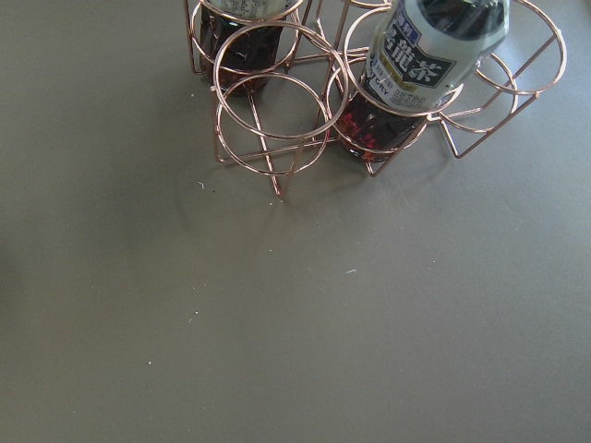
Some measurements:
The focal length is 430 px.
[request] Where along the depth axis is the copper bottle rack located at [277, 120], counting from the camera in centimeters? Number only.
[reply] 39.3
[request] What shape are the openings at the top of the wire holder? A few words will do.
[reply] Round, like rings
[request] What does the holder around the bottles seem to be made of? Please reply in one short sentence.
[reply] It seems to be made of shiny, copper-coloured metal wire.
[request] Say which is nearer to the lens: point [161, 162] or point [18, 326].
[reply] point [18, 326]
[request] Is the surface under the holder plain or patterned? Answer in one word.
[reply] Plain
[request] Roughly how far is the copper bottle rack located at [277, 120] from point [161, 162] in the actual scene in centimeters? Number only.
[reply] 11.0
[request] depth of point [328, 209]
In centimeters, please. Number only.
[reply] 37.9
